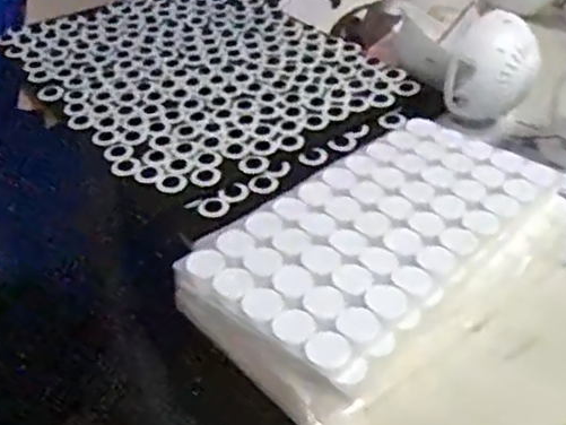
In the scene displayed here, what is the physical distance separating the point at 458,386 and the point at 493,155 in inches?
8.97

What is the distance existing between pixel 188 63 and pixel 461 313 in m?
0.489

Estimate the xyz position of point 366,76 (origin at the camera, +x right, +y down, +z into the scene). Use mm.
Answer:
(97, -158, 844)

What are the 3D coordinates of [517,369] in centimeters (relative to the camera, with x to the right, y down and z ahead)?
(17.3, 11.5, 53.9)

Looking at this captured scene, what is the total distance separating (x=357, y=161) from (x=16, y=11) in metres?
0.627

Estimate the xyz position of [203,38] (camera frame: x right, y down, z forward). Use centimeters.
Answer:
(-10.1, -22.2, 93.0)

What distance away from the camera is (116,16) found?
993 millimetres

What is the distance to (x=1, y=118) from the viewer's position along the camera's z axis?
2.599ft

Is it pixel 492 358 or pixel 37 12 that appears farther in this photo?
pixel 37 12

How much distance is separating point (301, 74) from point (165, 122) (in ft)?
0.583

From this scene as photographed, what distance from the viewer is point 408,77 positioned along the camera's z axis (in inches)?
32.99

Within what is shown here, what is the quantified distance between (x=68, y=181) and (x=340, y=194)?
0.877 feet

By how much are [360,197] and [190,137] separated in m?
0.233

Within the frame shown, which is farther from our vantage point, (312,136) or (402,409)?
(312,136)

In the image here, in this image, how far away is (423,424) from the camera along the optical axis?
499 millimetres

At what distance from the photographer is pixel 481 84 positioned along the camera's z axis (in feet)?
2.445

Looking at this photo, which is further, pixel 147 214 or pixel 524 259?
pixel 147 214

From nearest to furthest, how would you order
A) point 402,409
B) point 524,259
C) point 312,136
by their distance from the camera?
point 402,409 < point 524,259 < point 312,136

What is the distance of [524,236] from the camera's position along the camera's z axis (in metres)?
0.593

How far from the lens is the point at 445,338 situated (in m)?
0.548

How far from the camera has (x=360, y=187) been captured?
2.036 ft

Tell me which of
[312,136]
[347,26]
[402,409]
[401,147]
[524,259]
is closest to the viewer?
[402,409]

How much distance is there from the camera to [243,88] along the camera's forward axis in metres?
0.833
